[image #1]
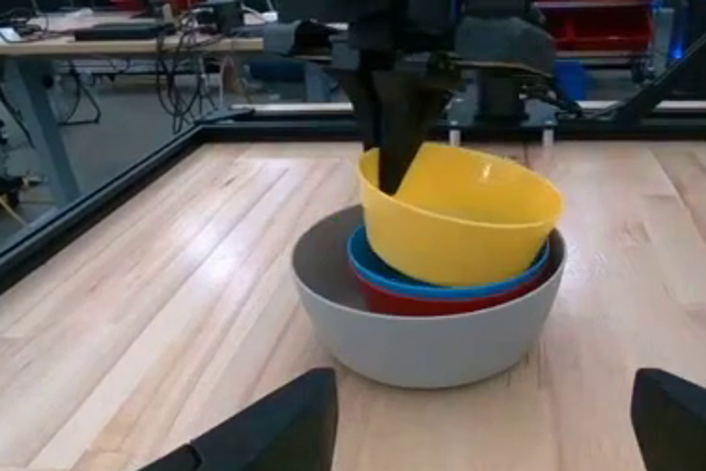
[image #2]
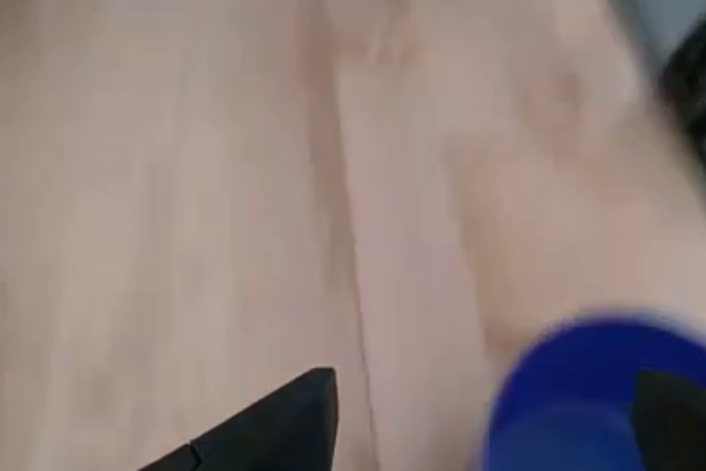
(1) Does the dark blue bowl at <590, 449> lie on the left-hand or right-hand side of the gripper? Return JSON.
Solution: {"estimate": "right"}
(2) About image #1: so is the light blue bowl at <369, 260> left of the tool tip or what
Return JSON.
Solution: {"estimate": true}
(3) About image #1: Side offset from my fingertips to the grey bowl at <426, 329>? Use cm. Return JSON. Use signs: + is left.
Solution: {"left_cm": 1.5}
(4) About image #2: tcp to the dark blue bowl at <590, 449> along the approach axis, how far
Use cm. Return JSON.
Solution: {"estimate_cm": 9.9}
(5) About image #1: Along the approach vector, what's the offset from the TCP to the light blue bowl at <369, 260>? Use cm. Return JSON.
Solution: {"estimate_cm": 23.8}
